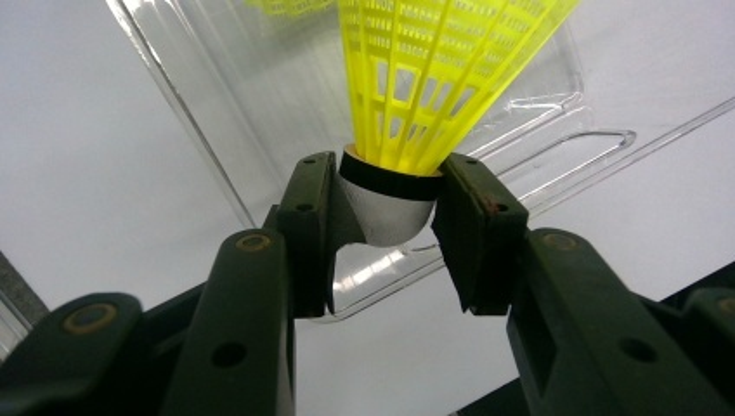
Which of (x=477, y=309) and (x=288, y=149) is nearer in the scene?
(x=477, y=309)

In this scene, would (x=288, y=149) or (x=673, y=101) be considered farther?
(x=673, y=101)

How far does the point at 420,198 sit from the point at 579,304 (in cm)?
4.7

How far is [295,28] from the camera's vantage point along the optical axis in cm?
15.6

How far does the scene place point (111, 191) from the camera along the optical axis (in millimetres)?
159

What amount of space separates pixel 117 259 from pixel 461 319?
0.170 meters

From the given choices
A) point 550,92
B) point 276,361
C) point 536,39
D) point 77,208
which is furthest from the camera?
point 550,92

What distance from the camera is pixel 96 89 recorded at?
15.0 centimetres

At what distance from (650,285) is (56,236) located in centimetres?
30.6

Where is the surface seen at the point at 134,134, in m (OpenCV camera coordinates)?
(-0.097, -0.031, 0.155)

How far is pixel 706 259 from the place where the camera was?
0.717 ft

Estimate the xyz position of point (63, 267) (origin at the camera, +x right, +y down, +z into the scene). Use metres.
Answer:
(-0.132, 0.026, 0.163)

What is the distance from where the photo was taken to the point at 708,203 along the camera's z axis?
0.211m

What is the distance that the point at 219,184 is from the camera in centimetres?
16.5

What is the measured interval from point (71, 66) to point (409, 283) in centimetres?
17.3

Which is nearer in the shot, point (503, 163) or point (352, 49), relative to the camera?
point (352, 49)

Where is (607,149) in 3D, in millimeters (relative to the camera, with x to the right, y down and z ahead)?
(125, -30, 193)

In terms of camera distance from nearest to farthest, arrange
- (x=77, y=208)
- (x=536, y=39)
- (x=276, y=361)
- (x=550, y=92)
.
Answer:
(x=276, y=361) → (x=536, y=39) → (x=77, y=208) → (x=550, y=92)

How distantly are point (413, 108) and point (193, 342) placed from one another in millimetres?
64

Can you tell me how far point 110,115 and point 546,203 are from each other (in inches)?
8.11

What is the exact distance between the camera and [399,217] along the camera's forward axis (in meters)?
0.099

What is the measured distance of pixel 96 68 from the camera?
14.8 cm

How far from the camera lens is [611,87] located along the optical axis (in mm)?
185
